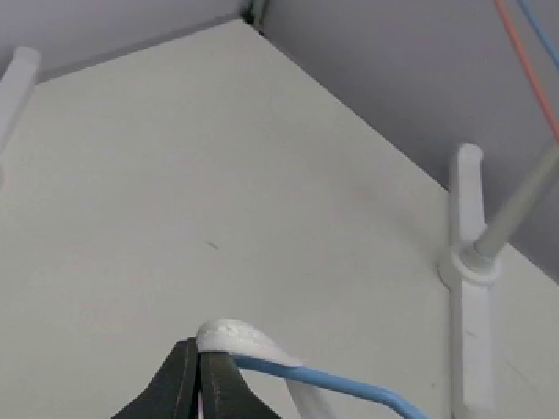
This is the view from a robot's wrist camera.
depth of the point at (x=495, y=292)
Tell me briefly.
Maybe 66 centimeters.
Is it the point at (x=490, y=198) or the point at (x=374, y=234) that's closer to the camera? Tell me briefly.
the point at (x=374, y=234)
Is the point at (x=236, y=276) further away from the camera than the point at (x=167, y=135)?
nope
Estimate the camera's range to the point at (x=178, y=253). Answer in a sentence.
I'd say 59 centimeters.
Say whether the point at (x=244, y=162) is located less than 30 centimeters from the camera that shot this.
nope
